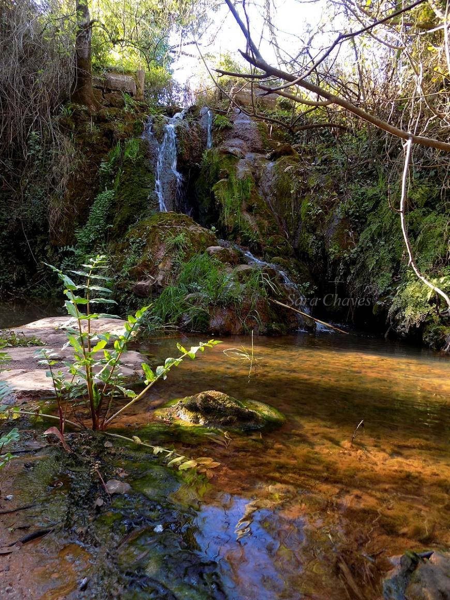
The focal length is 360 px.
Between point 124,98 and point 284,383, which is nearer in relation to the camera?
point 284,383

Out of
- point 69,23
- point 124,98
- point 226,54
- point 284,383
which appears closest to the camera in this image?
point 284,383

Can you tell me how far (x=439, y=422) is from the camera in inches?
77.4

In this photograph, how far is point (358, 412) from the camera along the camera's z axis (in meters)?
2.08

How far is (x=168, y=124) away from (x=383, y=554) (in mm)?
9561

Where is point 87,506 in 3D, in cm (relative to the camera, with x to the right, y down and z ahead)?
(-42, 63, 111)

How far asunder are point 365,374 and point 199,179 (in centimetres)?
687

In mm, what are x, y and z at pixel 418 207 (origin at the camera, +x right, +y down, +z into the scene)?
(2873, -1377, 5402)

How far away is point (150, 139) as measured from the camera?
28.0 ft

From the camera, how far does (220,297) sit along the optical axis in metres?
5.05

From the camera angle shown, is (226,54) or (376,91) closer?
(376,91)

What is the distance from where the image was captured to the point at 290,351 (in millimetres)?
3822

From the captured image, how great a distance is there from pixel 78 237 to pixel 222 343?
4.66m

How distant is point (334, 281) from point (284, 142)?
4625 millimetres

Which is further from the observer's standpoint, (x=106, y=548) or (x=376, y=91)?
(x=376, y=91)

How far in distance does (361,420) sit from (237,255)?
4577 mm

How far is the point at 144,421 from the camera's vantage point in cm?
180

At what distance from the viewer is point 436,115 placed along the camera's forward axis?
2600 millimetres

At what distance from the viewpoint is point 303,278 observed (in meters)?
6.49

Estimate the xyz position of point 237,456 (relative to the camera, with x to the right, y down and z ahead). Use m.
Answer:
(0.05, 0.64, 1.50)

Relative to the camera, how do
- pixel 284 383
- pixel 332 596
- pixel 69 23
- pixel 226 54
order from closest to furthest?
1. pixel 332 596
2. pixel 284 383
3. pixel 226 54
4. pixel 69 23

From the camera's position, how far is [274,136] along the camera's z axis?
9375 mm

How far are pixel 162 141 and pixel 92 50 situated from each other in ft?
9.70
